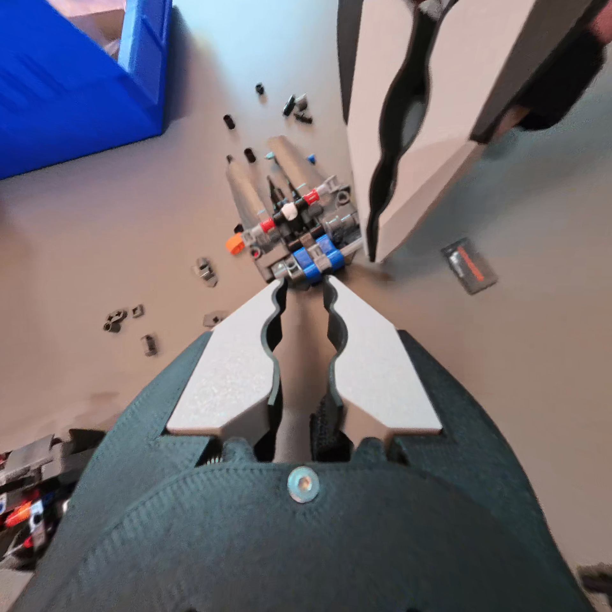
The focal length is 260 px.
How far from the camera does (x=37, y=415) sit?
191 millimetres

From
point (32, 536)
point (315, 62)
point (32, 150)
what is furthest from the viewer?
point (32, 150)

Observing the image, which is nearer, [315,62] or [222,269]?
[222,269]

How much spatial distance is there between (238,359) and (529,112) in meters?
0.14

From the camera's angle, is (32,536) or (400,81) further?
(32,536)

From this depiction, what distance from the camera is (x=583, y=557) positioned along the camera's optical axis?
0.11 meters

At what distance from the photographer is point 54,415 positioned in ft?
0.62

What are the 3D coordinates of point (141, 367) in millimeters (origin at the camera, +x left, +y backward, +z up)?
(117, -183, -44)

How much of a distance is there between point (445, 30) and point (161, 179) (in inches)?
8.68

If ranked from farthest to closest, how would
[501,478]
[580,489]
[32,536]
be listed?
[32,536] → [580,489] → [501,478]

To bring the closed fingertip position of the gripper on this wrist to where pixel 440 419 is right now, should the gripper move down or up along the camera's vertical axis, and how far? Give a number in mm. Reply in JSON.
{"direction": "down", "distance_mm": 44}

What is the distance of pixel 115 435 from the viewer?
6.1cm

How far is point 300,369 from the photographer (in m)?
0.16

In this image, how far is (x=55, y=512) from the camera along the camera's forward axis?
0.15 meters

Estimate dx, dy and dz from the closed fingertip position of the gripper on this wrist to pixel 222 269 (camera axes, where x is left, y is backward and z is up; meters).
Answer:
(0.061, -0.037, 0.011)

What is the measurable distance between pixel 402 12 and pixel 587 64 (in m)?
0.07

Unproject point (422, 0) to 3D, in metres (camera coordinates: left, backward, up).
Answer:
(-0.045, -0.100, 0.119)

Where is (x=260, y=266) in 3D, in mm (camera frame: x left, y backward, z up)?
(28, -161, 24)

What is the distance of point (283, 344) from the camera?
0.17 m

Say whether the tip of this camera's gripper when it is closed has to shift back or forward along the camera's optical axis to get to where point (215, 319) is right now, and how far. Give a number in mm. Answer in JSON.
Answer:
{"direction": "forward", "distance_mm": 23}

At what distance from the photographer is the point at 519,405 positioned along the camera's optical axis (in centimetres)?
13.1

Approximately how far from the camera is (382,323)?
0.10 meters

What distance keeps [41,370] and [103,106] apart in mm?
212

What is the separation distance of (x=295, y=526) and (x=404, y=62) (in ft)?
0.47

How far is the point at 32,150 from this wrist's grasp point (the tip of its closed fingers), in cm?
29.3

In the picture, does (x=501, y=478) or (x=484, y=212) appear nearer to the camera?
(x=501, y=478)

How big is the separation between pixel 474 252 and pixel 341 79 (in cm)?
11.5
